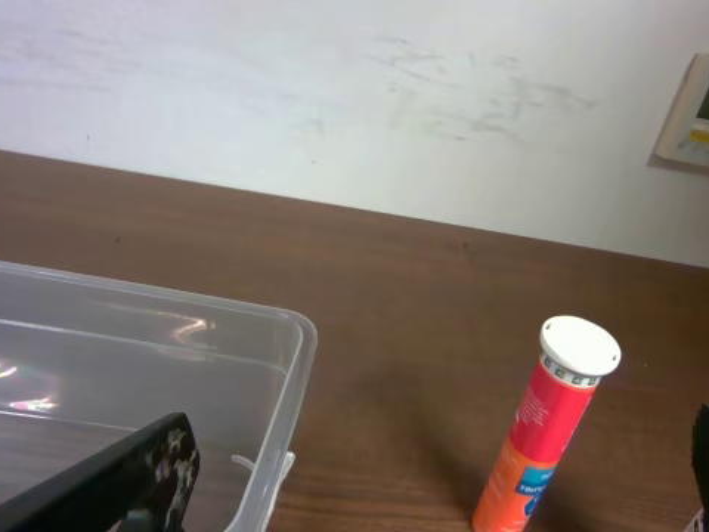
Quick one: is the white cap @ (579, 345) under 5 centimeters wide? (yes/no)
Yes
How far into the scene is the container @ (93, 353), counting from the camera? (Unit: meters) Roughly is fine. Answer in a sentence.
The depth of the container @ (93, 353) is 0.25 meters.
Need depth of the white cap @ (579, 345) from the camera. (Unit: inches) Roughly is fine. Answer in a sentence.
Seen from the camera, the white cap @ (579, 345) lies at a depth of 8 inches.
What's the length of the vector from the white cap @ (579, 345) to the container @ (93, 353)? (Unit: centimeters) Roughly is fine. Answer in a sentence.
The distance of the white cap @ (579, 345) from the container @ (93, 353) is about 25 centimeters.
